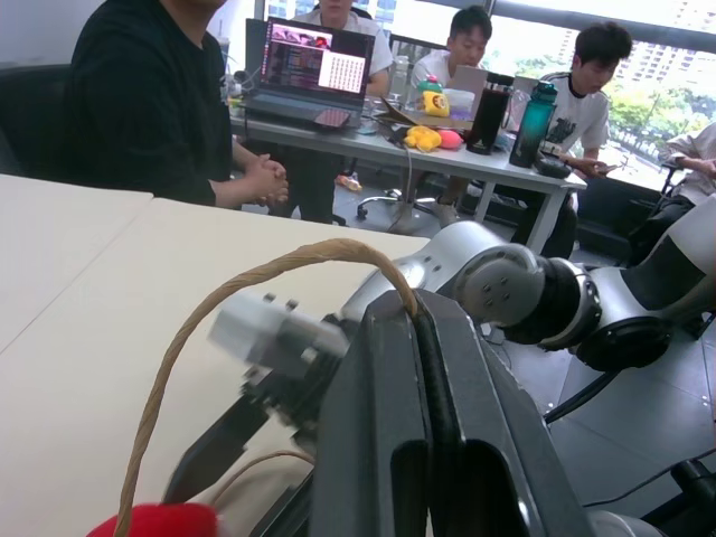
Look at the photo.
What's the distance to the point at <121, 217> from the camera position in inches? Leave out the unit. 23.3
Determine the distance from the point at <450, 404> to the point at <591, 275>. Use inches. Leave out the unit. 12.5
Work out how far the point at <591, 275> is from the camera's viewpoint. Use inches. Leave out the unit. 13.1
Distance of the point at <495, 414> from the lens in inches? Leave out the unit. 2.4
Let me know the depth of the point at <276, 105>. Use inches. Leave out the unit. 41.1
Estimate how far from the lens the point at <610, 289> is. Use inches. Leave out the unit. 12.9
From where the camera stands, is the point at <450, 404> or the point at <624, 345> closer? point at <450, 404>
